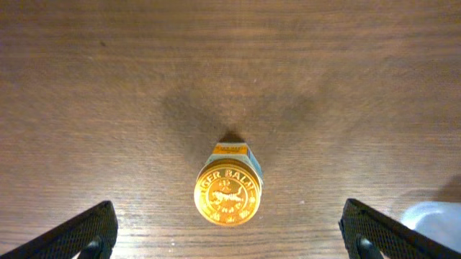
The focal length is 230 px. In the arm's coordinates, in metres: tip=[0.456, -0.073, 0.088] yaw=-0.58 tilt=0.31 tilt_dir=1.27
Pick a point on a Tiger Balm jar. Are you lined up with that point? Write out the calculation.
Tiger Balm jar: pixel (227, 191)
Where the gripper would land: (235, 177)
Error right in the picture ≈ -0.005 m
Error up in the picture ≈ -0.009 m
Picture right, in the arm's axes = (cos(yaw), sin(yaw)) = (cos(-0.58), sin(-0.58)) = (0.836, -0.548)
Picture up, in the arm's axes = (-sin(yaw), cos(yaw)) = (0.548, 0.836)
Move = error right × picture right + error up × picture up = -0.005 × (0.836, -0.548) + (-0.009) × (0.548, 0.836) = (-0.009, -0.005) m
Goal = tip + move = (0.456, -0.073) + (-0.009, -0.005) = (0.447, -0.078) m
Length of the move = √((-0.009)² + (-0.005)²) = 0.010 m
Lined up (within 0.02 m)? 0.010 < 0.02, so yes
